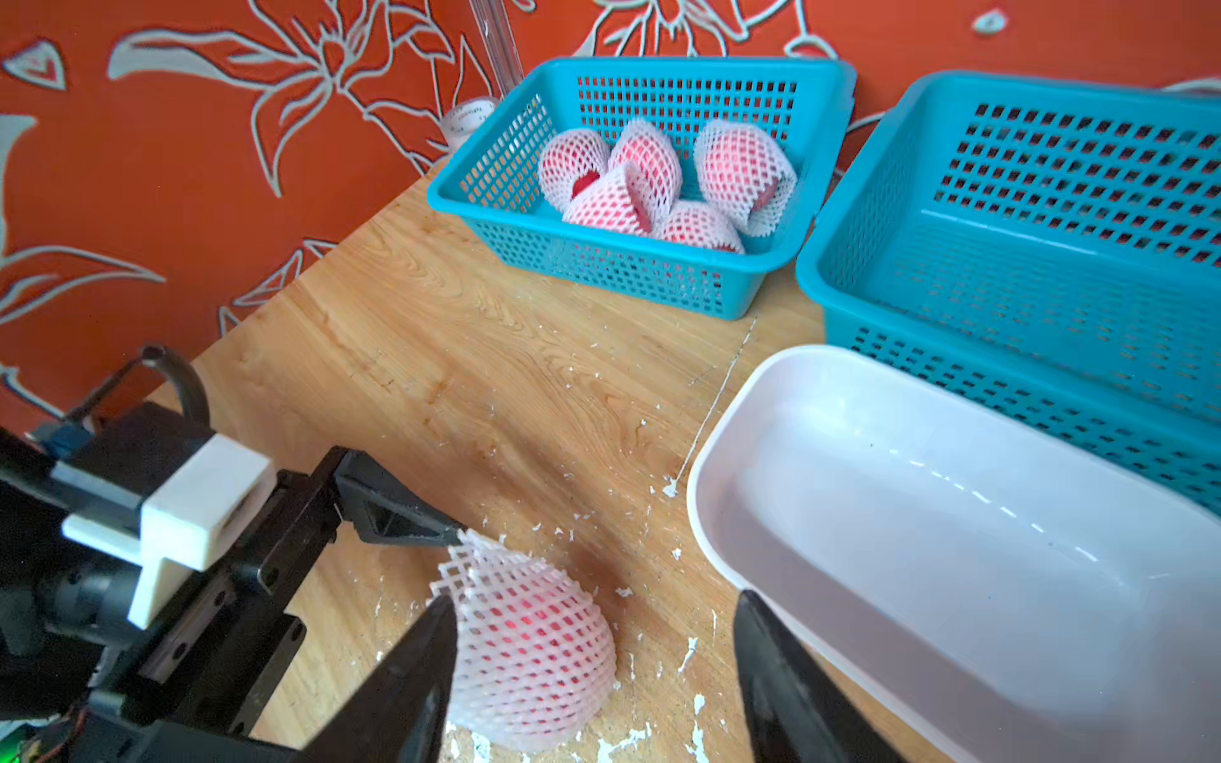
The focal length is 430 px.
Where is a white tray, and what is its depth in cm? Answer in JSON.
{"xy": [1002, 581], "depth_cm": 25.7}
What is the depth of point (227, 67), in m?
0.492
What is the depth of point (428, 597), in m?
0.325
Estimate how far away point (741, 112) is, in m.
0.457
